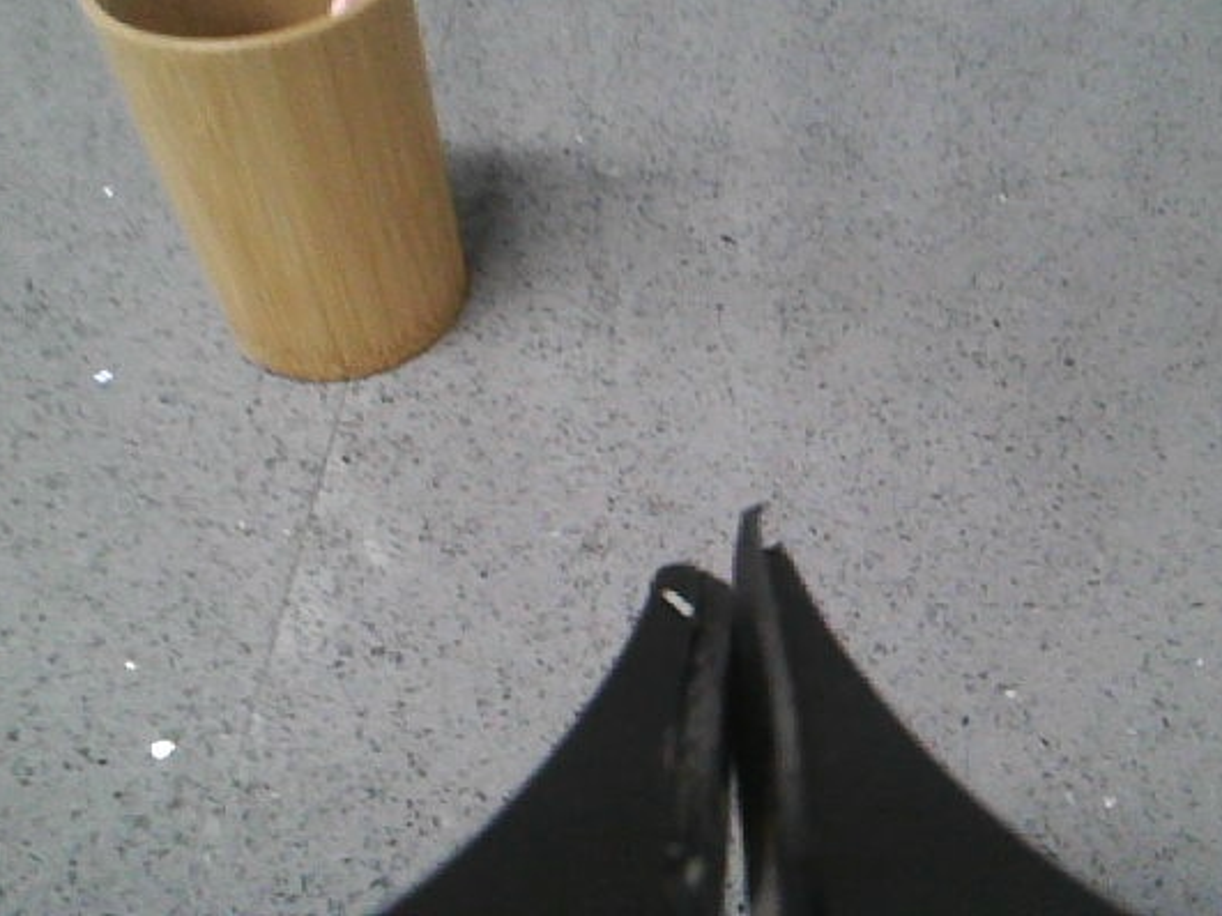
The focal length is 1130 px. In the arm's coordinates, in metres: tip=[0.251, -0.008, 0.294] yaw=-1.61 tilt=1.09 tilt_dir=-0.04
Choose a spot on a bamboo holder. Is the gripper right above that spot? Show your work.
Bamboo holder: pixel (286, 123)
Where the gripper would land: below the picture
Gap right in the picture: about -0.111 m
Gap up in the picture: about 0.183 m
Picture right, in the arm's axes = (cos(yaw), sin(yaw)) = (cos(-1.61), sin(-1.61)) = (-0.039, -0.999)
Picture up, in the arm's axes = (-sin(yaw), cos(yaw)) = (0.999, -0.039)
Move = gap right * picture right + gap up * picture up = -0.111 * (-0.039, -0.999) + 0.183 * (0.999, -0.039) = (0.187, 0.104) m
New position = tip + move = (0.251, -0.008) + (0.187, 0.104) = (0.438, 0.096) m
Distance to move = sqrt(0.187^2 + 0.104^2) = 0.214 m
Lined up (within 0.02 m)? 0.214 >= 0.02, so no
